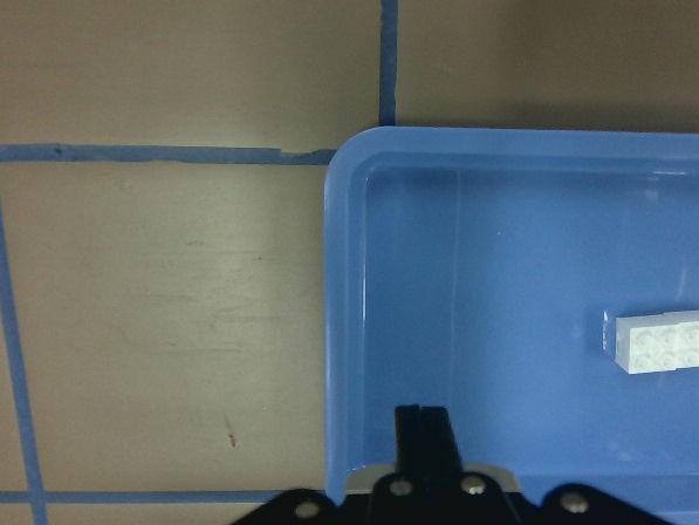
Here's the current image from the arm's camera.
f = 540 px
[request] Left or right: where is the tray seen at (490, 252) relative to the jaws?
[reply] right
[request] gripper cam: up or down to line up with the tray seen at (490, 252)?
[reply] up
[request] Left or right of the claw is the white block seen at (672, 340)?
[reply] right
